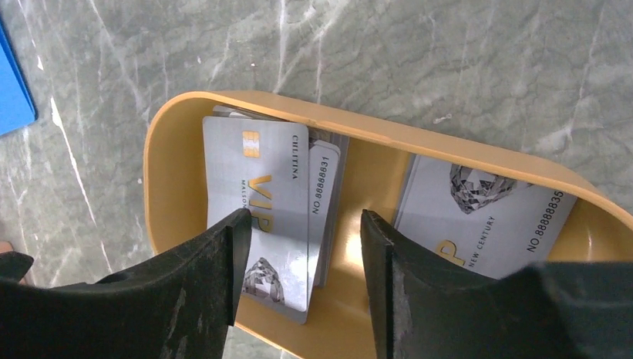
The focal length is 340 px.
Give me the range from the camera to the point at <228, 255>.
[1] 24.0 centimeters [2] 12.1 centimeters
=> 2
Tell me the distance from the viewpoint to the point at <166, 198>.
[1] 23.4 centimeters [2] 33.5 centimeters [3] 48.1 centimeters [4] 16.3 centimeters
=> 4
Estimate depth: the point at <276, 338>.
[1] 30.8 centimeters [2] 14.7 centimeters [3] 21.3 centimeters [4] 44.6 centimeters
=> 2
